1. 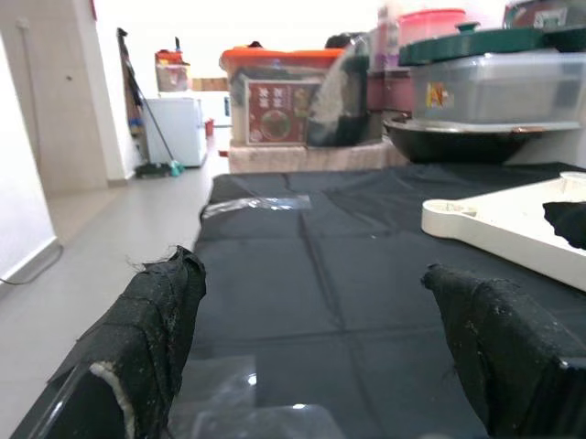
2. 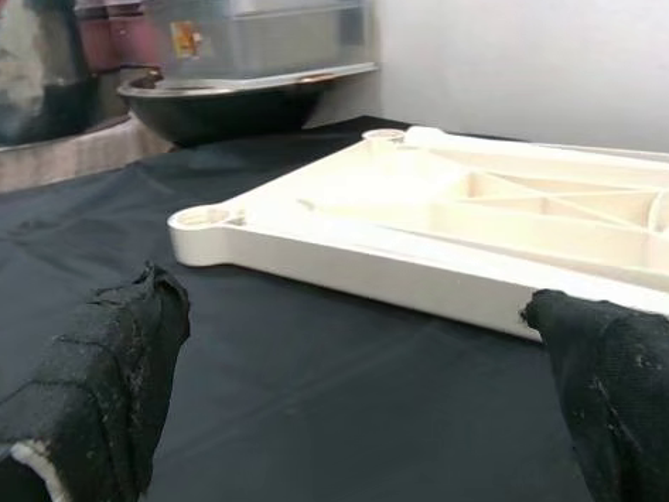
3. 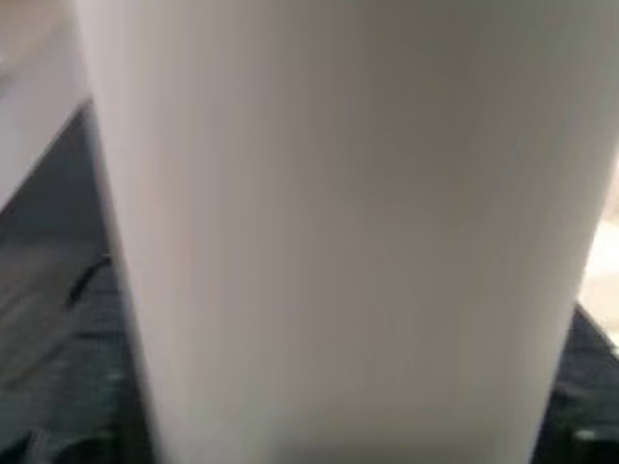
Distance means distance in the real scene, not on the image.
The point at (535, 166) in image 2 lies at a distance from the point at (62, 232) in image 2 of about forty-nine centimetres.
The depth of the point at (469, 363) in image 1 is eight centimetres.
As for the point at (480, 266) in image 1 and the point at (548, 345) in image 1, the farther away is the point at (480, 266) in image 1.
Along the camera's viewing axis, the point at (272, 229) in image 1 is fifty-one centimetres out.
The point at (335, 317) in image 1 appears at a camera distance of thirty-two centimetres.
